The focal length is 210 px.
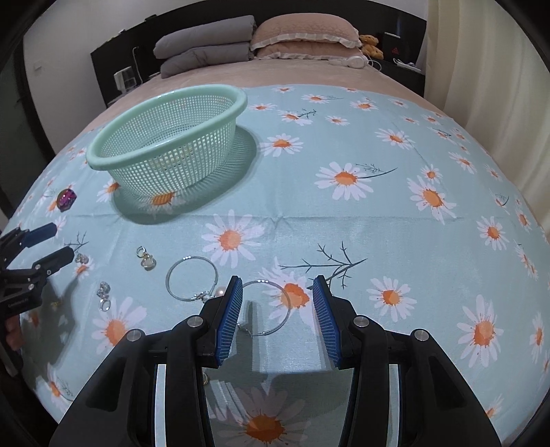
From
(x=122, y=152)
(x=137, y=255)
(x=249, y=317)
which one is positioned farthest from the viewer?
(x=122, y=152)

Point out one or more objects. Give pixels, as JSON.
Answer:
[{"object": "hoop earring", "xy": [272, 306]}]

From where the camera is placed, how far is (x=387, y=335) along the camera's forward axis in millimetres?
70

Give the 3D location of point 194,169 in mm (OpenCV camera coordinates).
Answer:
(-81, -60, 198)

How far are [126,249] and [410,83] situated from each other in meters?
1.738

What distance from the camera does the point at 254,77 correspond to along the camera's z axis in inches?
22.38

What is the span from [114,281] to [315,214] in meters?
0.200

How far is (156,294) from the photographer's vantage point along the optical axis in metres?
0.147

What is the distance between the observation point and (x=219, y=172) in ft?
0.760

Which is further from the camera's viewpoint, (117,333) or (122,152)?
(122,152)

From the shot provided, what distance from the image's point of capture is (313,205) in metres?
0.193

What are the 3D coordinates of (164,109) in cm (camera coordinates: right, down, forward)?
(-17.6, -19.2, 26.5)

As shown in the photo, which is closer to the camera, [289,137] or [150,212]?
[150,212]

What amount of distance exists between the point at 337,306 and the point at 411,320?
85 millimetres

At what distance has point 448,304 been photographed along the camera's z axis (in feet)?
0.395

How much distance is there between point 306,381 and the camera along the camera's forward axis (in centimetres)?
10.5

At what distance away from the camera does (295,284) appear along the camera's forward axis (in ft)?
0.494

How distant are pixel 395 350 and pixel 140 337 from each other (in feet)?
0.325
